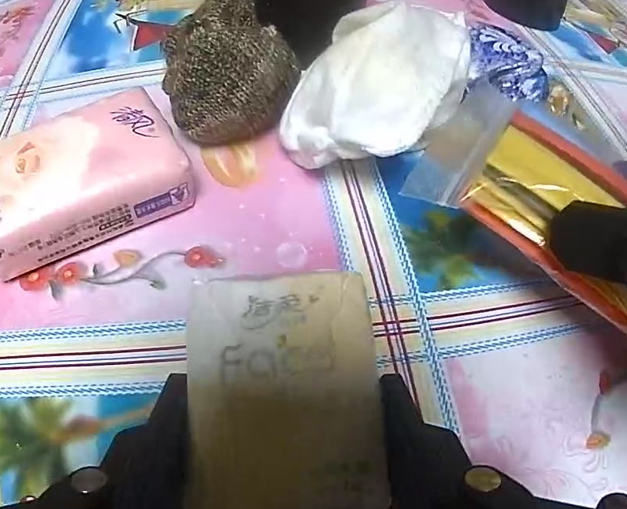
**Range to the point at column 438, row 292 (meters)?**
I'd estimate 0.153 m.

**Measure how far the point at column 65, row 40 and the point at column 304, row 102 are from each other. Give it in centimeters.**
roughly 17.5 cm

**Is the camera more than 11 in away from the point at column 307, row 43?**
No.

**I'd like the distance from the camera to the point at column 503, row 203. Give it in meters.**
The camera is 0.125 m from the point at column 503, row 203.

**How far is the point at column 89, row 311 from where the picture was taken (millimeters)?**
Its depth is about 142 mm.

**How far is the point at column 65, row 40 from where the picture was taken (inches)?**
The camera is 9.3 in from the point at column 65, row 40.

